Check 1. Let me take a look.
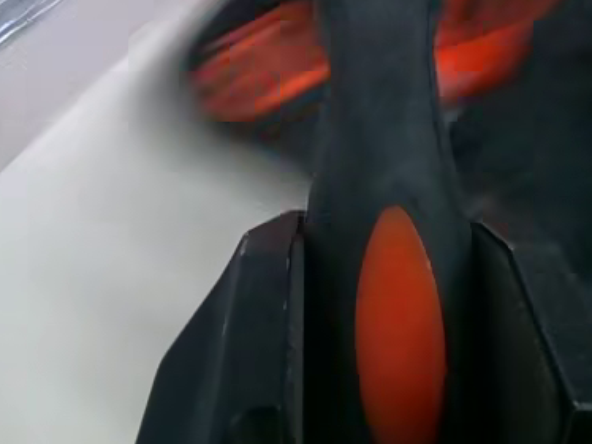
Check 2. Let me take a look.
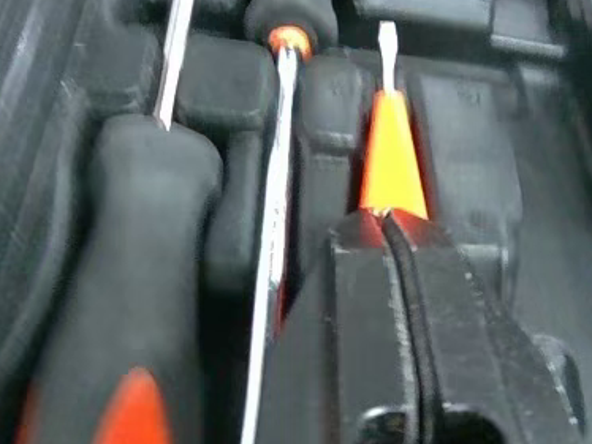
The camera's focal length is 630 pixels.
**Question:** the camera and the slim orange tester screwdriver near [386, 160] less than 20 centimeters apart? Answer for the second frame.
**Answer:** Yep

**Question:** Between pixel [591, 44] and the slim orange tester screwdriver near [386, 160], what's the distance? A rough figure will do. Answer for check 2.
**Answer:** Approximately 7 centimeters

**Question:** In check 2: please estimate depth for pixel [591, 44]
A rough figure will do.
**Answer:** Approximately 14 centimeters

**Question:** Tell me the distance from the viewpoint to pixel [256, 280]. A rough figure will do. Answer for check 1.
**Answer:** Approximately 7 centimeters

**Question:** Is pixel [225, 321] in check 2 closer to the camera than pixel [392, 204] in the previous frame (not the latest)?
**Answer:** Nope

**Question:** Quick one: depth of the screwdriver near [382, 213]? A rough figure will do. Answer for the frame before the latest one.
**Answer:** Approximately 7 centimeters

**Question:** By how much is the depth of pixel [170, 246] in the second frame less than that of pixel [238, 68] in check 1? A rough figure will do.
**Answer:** 17 centimeters

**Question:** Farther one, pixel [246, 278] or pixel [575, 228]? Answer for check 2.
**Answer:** Pixel [575, 228]

